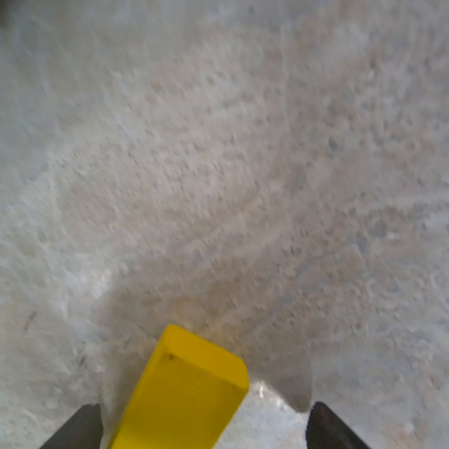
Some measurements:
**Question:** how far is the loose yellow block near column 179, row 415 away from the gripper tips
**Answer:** 0.017m

